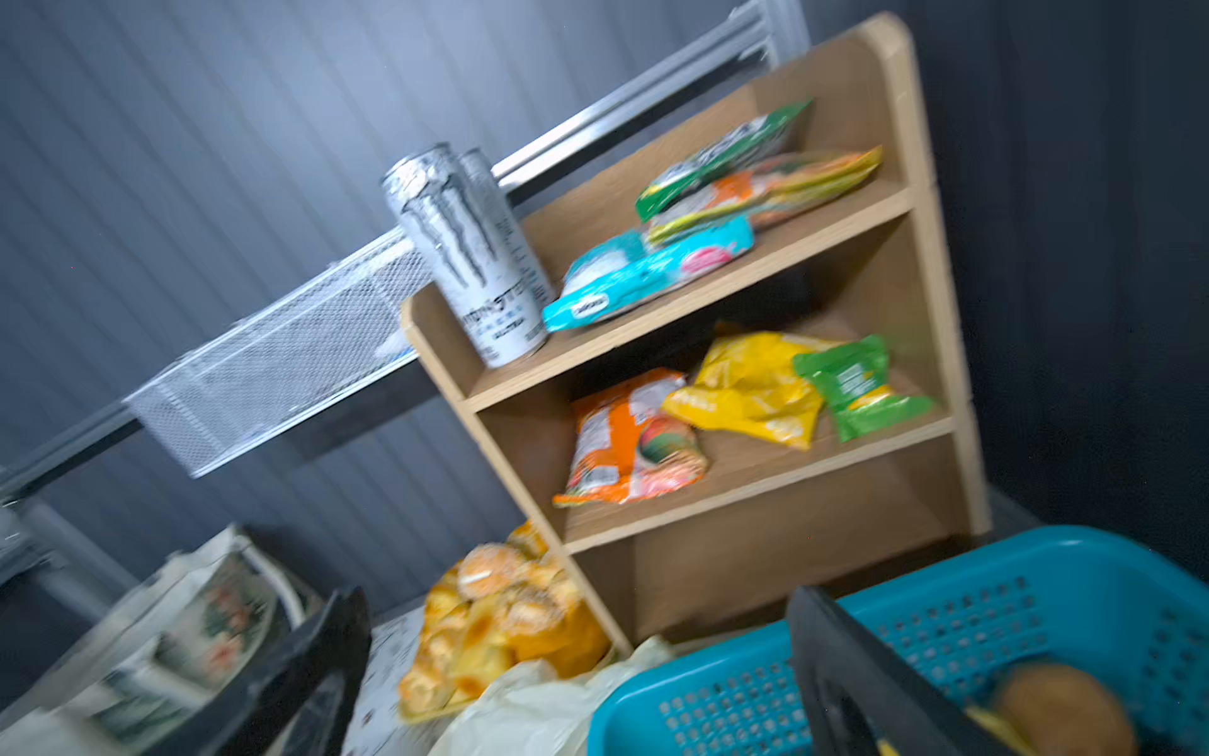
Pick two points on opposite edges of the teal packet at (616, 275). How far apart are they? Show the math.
Actual size ≈ 13.6 cm
Edge pixels: (543, 309), (745, 217)
Size in the image = sqrt((745 - 543)^2 + (309 - 217)^2) = 222 px
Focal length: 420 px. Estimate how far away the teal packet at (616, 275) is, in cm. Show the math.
Distance = focal length * actual size / size in the image = 420 * 13.6 / 222 = 25.7 cm
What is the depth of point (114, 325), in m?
0.549
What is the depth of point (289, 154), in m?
0.478
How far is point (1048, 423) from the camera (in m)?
0.331
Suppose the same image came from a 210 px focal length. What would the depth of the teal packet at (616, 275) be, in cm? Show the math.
Distance = focal length * actual size / size in the image = 210 * 13.6 / 222 = 12.9 cm
